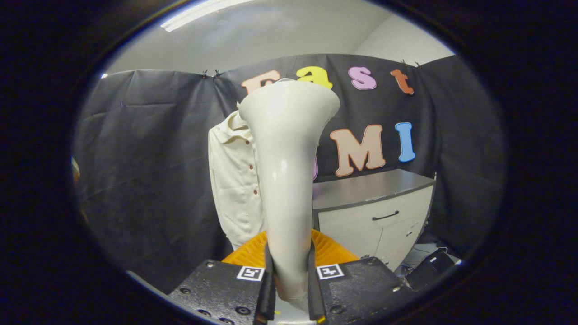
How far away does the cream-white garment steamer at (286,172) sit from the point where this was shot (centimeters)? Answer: Maybe 8.8 centimeters.
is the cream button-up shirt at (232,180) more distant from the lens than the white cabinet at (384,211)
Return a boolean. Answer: True
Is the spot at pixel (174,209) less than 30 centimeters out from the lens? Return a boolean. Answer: False
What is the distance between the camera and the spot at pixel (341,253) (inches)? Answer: Looks like 3.3 inches.
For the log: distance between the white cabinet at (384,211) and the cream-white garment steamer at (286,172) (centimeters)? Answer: I'd say 51.7 centimeters.
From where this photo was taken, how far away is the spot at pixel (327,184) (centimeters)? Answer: About 70.6 centimeters.
